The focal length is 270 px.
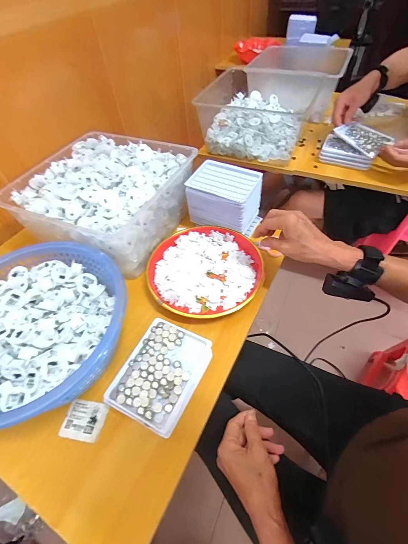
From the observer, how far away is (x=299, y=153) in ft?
2.52

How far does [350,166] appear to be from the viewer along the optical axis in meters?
0.72

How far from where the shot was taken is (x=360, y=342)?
36.13 inches

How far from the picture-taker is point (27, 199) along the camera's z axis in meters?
0.49

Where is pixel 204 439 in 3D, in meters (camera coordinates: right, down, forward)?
(0.001, 0.260, 0.411)

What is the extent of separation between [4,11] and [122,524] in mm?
1008

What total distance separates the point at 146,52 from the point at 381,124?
37.50 inches

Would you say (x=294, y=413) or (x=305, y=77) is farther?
(x=305, y=77)

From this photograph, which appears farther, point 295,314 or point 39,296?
point 295,314

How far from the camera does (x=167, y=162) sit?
0.55 meters

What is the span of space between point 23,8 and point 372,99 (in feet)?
2.96

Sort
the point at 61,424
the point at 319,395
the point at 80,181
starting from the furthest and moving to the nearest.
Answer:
the point at 80,181 → the point at 319,395 → the point at 61,424

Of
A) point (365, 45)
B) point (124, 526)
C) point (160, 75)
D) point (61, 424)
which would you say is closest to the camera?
point (124, 526)

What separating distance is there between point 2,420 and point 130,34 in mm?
1335

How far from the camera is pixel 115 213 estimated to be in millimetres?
466

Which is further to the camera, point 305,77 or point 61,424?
point 305,77

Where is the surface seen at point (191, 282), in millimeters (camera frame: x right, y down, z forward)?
(-24, 21, 504)

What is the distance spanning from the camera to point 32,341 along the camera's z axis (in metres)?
0.39

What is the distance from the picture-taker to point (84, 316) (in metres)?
0.45

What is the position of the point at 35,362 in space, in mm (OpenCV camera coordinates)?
(-244, 131, 385)

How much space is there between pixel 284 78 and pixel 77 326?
90.2 cm

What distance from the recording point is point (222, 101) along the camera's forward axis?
89.4 centimetres

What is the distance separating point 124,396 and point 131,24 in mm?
1303
